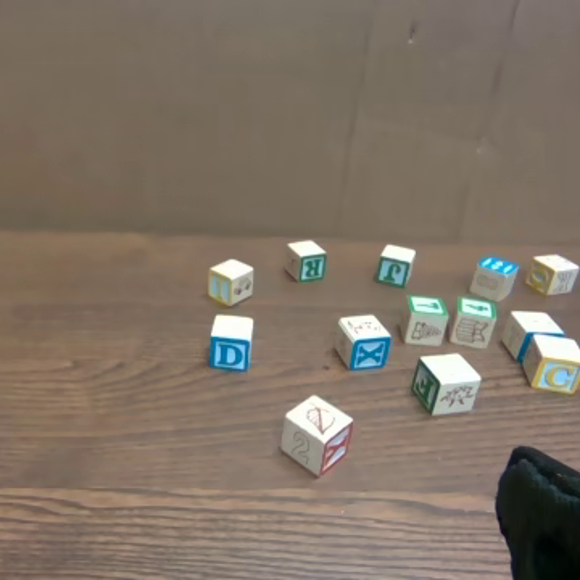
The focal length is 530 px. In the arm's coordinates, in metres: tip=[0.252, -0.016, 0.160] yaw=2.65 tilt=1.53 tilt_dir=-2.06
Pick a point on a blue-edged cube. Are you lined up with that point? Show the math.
Blue-edged cube: at (231, 327)
Spot straight below the gripper: below the image
Error right in the image ≈ 0.015 m
Error up in the image ≈ 0.269 m
Image right, in the arm's axes = (cos(yaw), sin(yaw)) = (cos(2.65), sin(2.65)) = (-0.882, 0.472)
Image up, in the arm's axes = (-sin(yaw), cos(yaw)) = (-0.472, -0.882)
Move = error right × image right + error up × image up = 0.015 × (-0.882, 0.472) + 0.269 × (-0.472, -0.882) = (-0.140, -0.230) m
Goal = tip + move = (0.252, -0.016) + (-0.140, -0.230) = (0.112, -0.246) m
Length of the move = √((-0.140)² + (-0.230)²) = 0.269 m
Lined up (within 0.02 m)? 0.269 ≥ 0.02, so no
